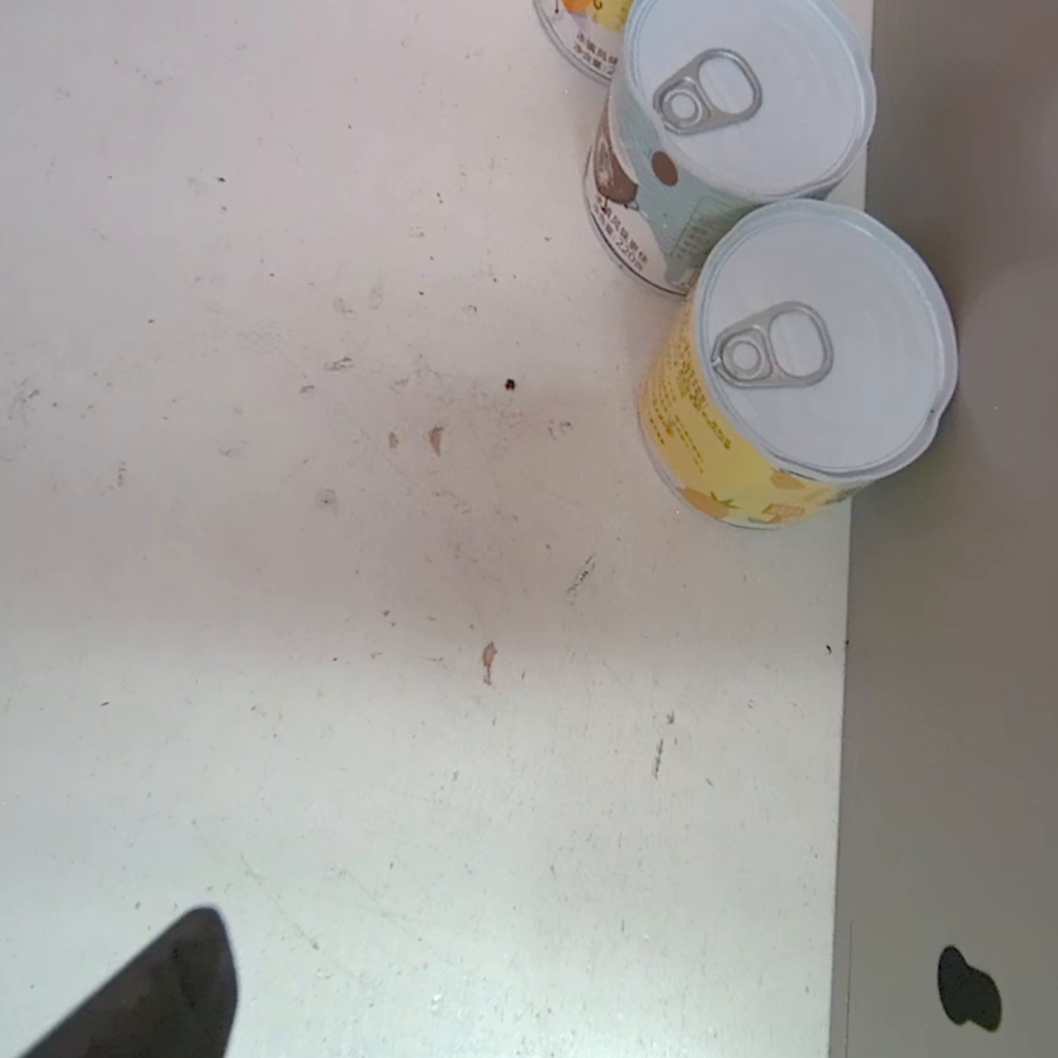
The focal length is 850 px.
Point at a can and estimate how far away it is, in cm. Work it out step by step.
Position in the image: (804, 372)
Endpoints: (680, 309), (931, 441)
Span in pixels = √((931 − 680)² + (441 − 309)²) = 284 px
Real span ≈ 7.4 cm
Distance = focal length × real span ÷ span in pixels = 850 × 7.4 ÷ 284 = 22.1 cm
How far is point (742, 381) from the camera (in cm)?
21.9
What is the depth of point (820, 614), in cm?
27.2
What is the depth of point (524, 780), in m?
0.239
